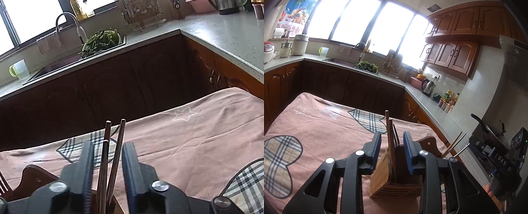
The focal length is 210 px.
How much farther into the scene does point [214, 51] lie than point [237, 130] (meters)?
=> 0.332 metres
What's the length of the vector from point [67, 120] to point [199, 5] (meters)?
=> 1.287 metres
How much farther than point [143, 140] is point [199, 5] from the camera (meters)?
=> 0.888 metres
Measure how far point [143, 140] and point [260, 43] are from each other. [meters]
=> 0.494 metres
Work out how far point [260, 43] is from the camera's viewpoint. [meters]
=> 0.562 metres
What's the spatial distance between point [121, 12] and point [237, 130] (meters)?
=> 1.342 metres
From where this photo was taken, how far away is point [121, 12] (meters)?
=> 1.443 metres
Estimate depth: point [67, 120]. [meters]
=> 1.424 metres
